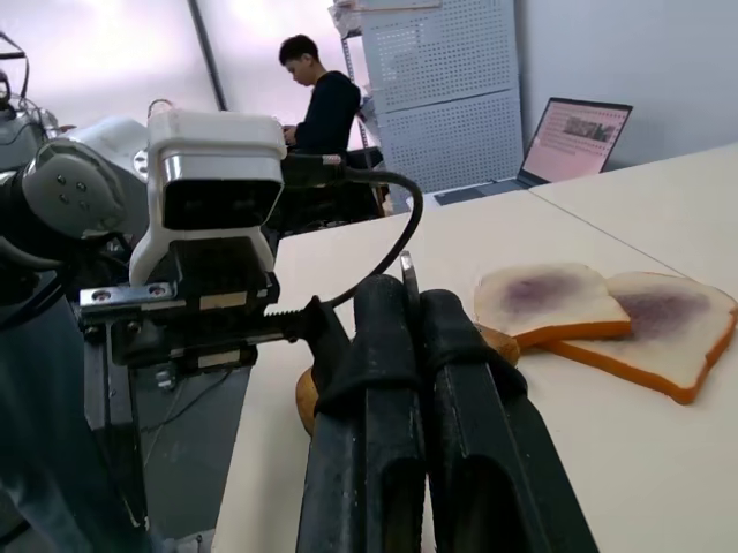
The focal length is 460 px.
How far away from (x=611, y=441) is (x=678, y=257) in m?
0.259

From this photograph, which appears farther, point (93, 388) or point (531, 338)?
point (531, 338)

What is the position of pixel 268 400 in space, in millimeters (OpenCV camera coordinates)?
(-72, 94, 342)

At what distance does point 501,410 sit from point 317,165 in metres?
0.145

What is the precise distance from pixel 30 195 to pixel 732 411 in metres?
0.401

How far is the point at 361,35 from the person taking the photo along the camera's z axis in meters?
1.346

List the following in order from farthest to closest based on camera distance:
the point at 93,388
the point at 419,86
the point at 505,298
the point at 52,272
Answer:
1. the point at 419,86
2. the point at 505,298
3. the point at 52,272
4. the point at 93,388

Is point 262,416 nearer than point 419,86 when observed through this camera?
Yes

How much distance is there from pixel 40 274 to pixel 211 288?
0.167m

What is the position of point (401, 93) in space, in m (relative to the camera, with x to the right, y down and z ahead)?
(0.119, -0.564, 1.400)

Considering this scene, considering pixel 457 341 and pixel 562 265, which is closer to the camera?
pixel 457 341

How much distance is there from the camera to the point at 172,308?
0.173m

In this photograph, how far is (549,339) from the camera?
1.066ft

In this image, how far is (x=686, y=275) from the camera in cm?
39.4

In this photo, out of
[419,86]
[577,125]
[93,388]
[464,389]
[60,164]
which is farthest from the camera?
[419,86]

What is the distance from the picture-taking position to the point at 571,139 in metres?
1.031

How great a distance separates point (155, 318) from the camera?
173 mm

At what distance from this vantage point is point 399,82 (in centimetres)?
138.7

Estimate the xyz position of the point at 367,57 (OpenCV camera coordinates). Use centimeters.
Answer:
(1.2, -65.6, 135.2)

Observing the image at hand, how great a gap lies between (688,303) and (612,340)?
7.7 cm

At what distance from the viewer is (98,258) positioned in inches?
10.35

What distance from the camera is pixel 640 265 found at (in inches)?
16.70
